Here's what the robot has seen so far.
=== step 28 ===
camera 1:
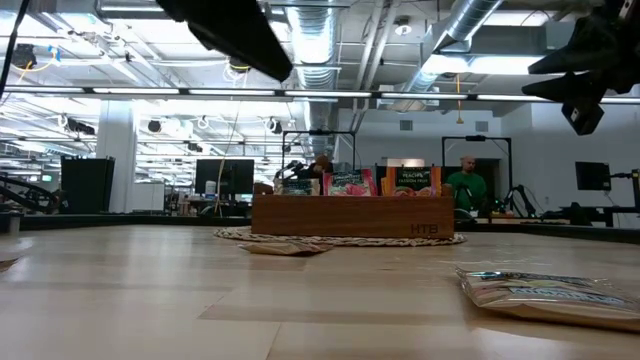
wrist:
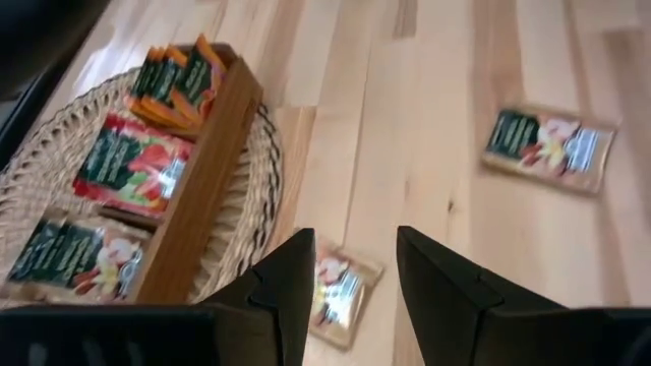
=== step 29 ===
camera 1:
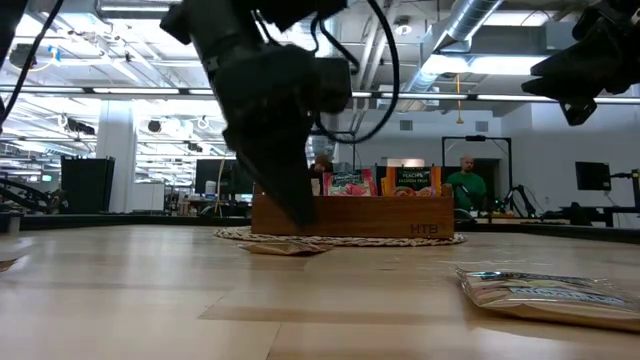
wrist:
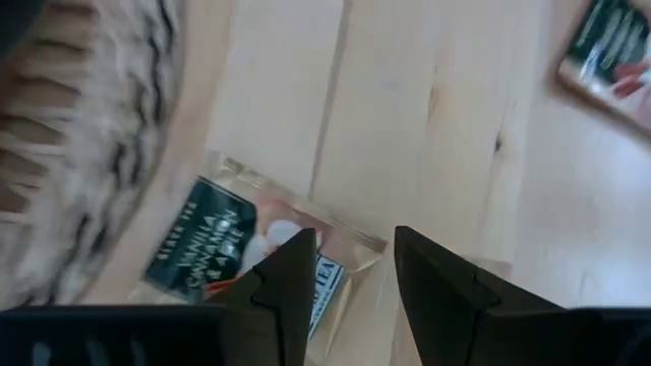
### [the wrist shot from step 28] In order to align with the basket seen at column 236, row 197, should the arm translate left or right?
Measured against the claw, the basket seen at column 236, row 197 lies left.

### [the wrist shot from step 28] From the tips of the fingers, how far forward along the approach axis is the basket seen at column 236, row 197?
Measured along the approach axis, the fingertips are short of the basket seen at column 236, row 197 by 6.8 in.

